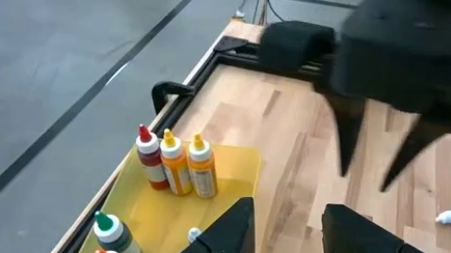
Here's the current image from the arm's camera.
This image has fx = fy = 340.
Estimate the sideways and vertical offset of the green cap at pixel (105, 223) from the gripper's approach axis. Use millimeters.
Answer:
179 millimeters to the left, then 136 millimeters down
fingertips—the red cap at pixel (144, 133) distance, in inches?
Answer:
14.8 inches
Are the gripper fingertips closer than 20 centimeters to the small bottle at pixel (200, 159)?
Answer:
No
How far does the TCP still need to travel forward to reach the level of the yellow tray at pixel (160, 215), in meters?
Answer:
0.330 meters
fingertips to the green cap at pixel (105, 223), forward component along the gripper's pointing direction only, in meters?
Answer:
0.217 meters
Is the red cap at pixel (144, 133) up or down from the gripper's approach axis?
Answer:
Down
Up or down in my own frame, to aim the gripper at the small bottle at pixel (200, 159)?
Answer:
Down
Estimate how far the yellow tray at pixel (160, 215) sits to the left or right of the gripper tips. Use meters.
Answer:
0.157 meters to the left
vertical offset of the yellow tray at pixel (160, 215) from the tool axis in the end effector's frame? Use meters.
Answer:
0.191 meters down
